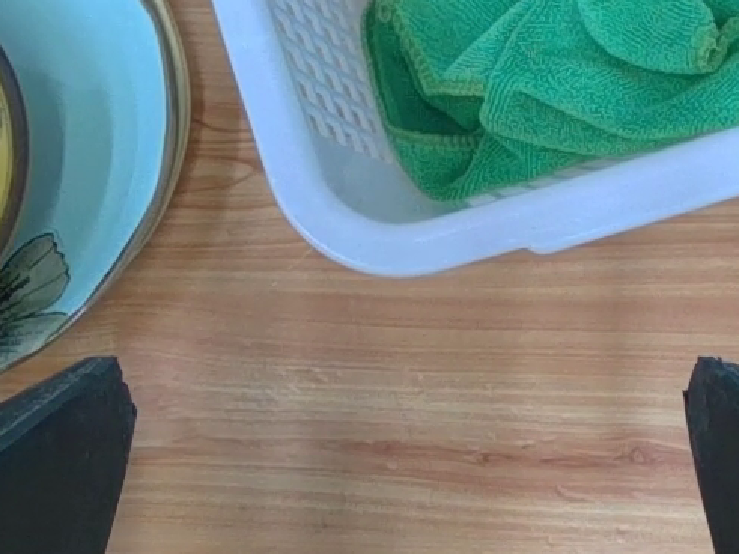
**Distance between pixel <203, 461> and the pale teal plate at <83, 95> please
Round it.**
approx. 14 centimetres

**What depth does the camera see the pale teal plate at <83, 95> at? Round it.**
approx. 36 centimetres

**How far back from the lens is pixel <703, 553>? Round it.**
approx. 34 centimetres

**How far into the scene is pixel <203, 461>, counting from the camera? Round it.**
approx. 36 centimetres

**What's the z-distance of pixel <625, 184> from the camera? Round it.**
approx. 25 centimetres

**Tell me how far it is between pixel <325, 331> and pixel <703, 553>. Round it.**
approx. 16 centimetres

**Less than 20 centimetres from the camera: is that where pixel <447, 160> is?**
nope

